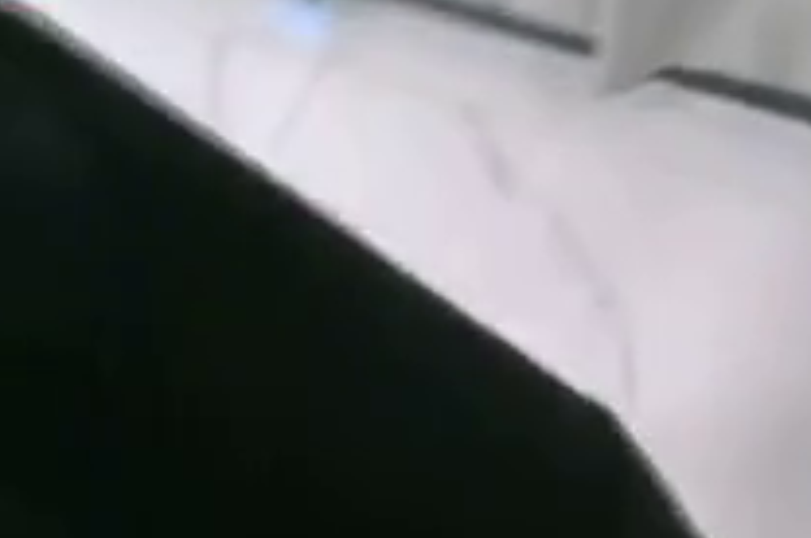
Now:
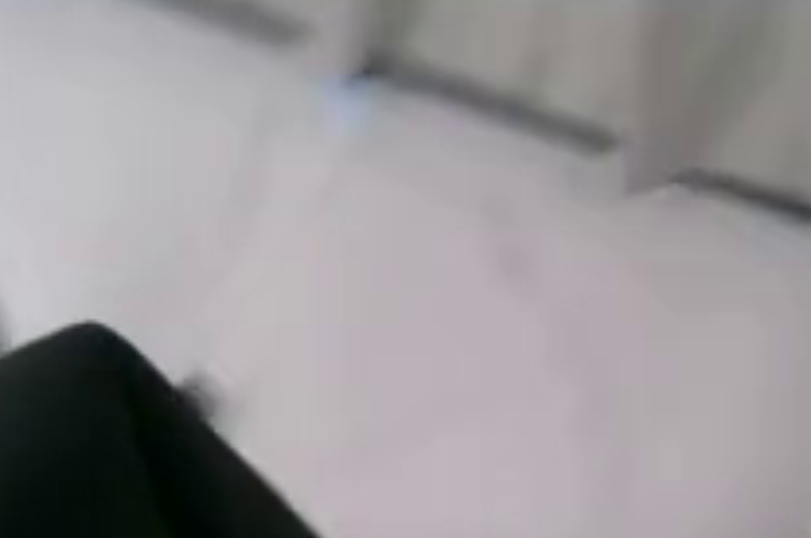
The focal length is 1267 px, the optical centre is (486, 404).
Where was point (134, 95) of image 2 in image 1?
[88, 17]
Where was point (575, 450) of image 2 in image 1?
[583, 353]
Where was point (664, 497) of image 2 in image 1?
[677, 394]
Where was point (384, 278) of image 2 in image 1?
[370, 192]
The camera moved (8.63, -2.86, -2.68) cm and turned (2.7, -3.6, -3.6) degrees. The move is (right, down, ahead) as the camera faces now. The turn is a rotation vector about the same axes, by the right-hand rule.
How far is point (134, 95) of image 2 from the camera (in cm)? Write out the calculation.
Same point in image 1: (88, 17)
Lens distortion: small
With the camera's turn undone = (88, 17) rotated by (-2.7, 3.6, 3.6) degrees = (201, 66)
Shift in x = 201 - 134 = 67 px
Pixels from centre = 201 - 486 = -285 px
Depth = (focal length * move right - pixels from centre * move ahead) / shift = (1267 * 8.63 - (-285) * (-2.68)) / 67 = (10934.21 - 763.8) / 67 = 10170.41 / 67 = 151.8 cm
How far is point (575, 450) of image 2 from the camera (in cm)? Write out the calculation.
Same point in image 1: (583, 353)
Lens distortion: small
With the camera's turn undone = (583, 353) rotated by (-2.7, 3.6, 3.6) degrees = (665, 421)
Shift in x = 665 - 575 = 90 px
Pixels from centre = 665 - 486 = 179 px
Depth = (focal length * move right - pixels from centre * move ahead) / shift = (1267 * 8.63 - 179 * (-2.68)) / 90 = (10934.21 - (-479.72)) / 90 = 11413.93 / 90 = 126.8 cm
